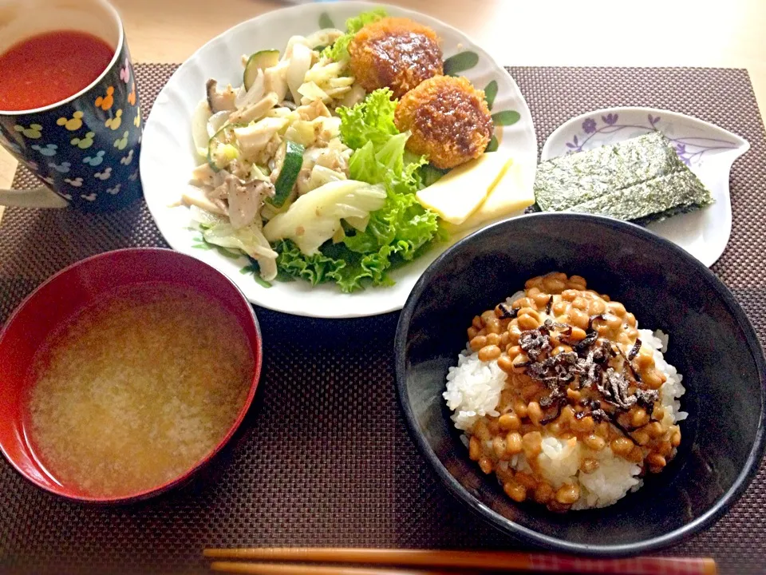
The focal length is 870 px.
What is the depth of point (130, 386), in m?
0.418
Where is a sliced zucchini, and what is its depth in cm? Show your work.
Pixel: (288, 173)
Edges: (277, 207), (298, 144)
Span in the image = √((298 − 277)² + (207 − 144)²) = 66 px
True span ≈ 3.7 cm
Depth = focal length × true span ÷ span in the image = 870 × 3.7 ÷ 66 = 48.8 cm
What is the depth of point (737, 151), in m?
0.531
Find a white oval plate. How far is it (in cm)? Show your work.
Pixel: (689, 148)
Edges: (587, 113), (731, 210)
Span in the image = √((731 − 587)² + (210 − 113)²) = 174 px
True span ≈ 10.7 cm
Depth = focal length × true span ÷ span in the image = 870 × 10.7 ÷ 174 = 53.5 cm
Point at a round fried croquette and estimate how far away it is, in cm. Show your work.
Pixel: (445, 120)
Edges: (401, 98), (488, 142)
Span in the image = √((488 − 401)² + (142 − 98)²) = 97 px
True span ≈ 5.6 cm
Depth = focal length × true span ÷ span in the image = 870 × 5.6 ÷ 97 = 50.2 cm
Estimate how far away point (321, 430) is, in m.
0.446
